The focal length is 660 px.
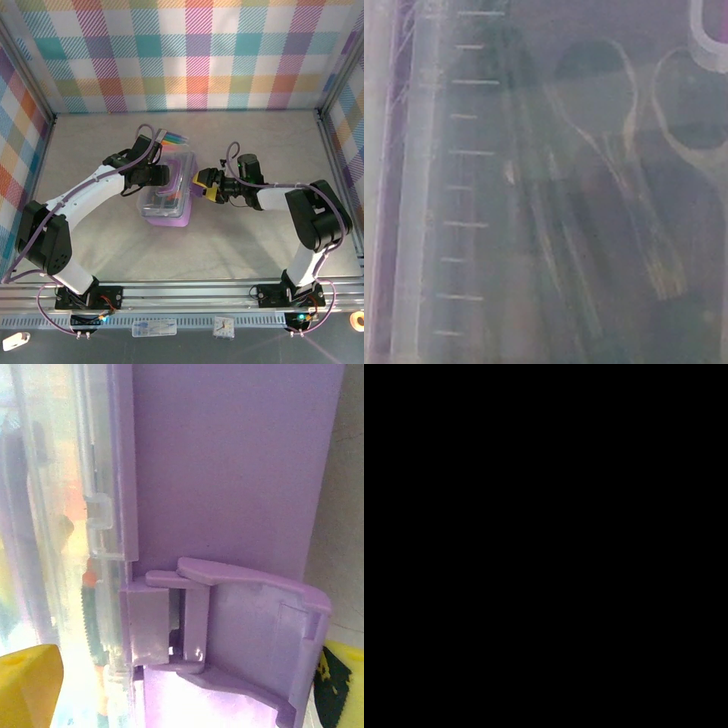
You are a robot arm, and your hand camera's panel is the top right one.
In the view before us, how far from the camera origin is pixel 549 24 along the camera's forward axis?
0.22 meters

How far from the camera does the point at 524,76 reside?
0.22m

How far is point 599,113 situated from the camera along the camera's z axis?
8.67 inches

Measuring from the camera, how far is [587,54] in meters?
0.22

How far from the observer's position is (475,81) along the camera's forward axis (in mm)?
217
